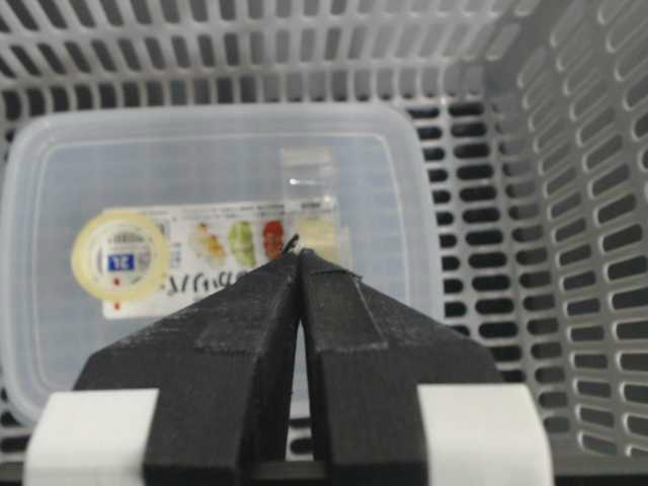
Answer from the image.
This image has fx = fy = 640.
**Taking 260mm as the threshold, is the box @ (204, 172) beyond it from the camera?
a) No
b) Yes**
b) Yes

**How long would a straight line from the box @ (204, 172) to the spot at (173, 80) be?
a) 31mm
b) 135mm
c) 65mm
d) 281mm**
c) 65mm

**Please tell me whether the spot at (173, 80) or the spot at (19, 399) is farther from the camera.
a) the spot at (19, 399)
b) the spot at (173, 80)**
b) the spot at (173, 80)

